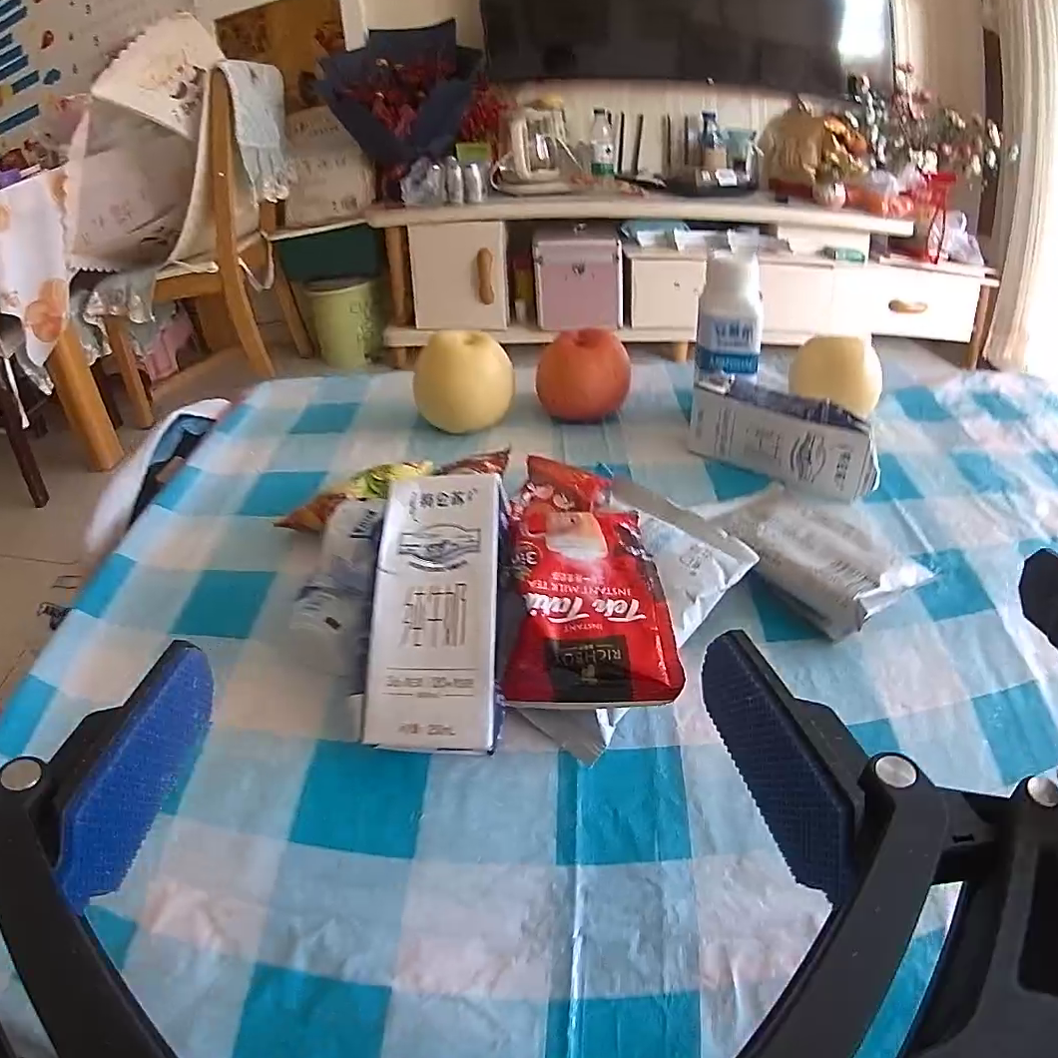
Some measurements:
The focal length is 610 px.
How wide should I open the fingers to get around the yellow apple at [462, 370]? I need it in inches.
3.0 inches
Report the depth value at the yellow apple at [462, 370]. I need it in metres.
0.451 metres
